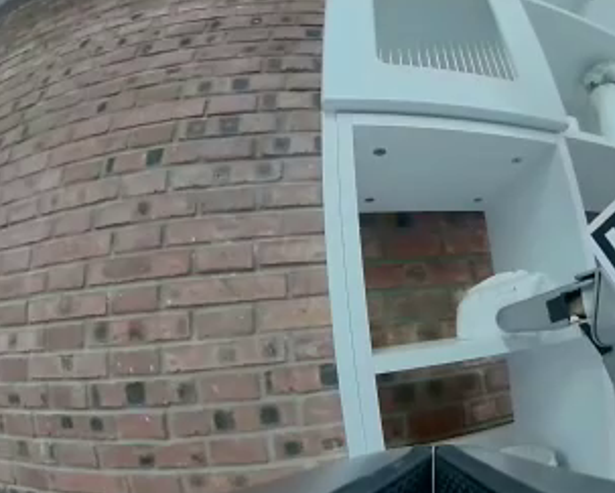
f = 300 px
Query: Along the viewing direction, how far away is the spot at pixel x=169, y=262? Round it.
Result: 62 cm.
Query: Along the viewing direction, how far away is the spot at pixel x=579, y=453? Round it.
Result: 22 cm.
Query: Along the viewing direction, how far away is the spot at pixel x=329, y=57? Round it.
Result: 33 cm.
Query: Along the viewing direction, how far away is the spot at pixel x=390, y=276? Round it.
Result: 57 cm.
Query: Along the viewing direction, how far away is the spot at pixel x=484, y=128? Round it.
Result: 30 cm.
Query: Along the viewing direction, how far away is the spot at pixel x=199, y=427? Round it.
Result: 53 cm.
